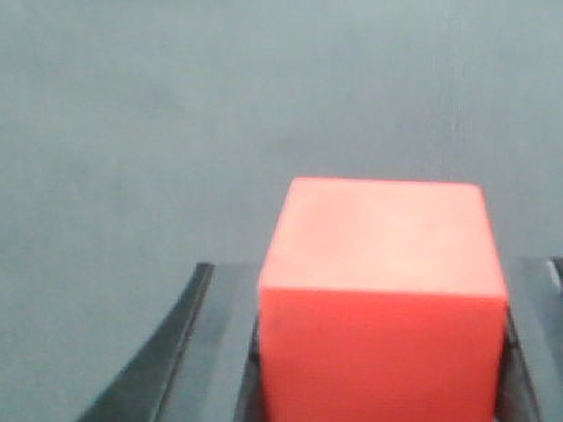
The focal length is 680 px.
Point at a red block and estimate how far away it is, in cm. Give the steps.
Position in the image: (382, 294)
Opposite edges: (259, 323), (502, 331)
Apparent size = √((502 - 259)² + (331 - 323)²) = 243 px
True size ≈ 3.3 cm
Distance = focal length × true size / apparent size = 680 × 3.3 / 243 = 9.2 cm
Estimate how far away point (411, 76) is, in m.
0.60
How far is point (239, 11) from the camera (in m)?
0.73
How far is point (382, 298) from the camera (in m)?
0.09
